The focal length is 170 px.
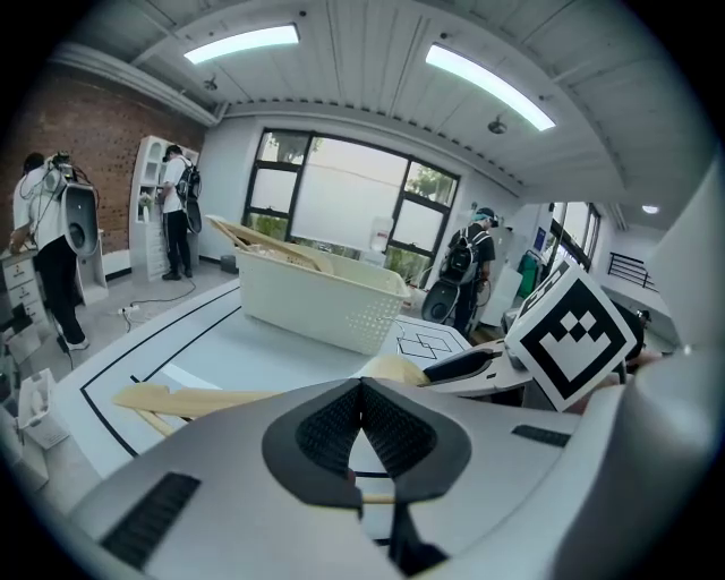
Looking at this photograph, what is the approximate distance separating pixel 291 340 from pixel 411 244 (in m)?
2.975

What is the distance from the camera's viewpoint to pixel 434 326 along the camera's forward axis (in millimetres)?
583

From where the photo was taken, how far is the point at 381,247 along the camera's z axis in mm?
2379

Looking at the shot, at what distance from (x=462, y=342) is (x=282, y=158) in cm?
357.3

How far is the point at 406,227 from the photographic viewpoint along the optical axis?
285.2 centimetres

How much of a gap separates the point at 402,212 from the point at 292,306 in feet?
9.663

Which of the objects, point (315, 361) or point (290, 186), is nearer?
point (315, 361)

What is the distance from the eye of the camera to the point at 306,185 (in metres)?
2.571

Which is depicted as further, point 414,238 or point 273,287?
point 414,238

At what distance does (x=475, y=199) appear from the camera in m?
2.426

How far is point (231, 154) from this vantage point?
2.068 meters

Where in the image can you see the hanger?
(182, 400)

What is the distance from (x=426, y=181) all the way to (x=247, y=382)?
3388 mm

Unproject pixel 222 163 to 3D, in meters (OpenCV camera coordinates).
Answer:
(-2.443, -2.263, 2.099)

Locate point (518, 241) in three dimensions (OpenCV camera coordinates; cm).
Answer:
(266.3, -85.3, 226.0)

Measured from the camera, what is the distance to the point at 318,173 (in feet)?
8.267

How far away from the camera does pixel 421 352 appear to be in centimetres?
41.6
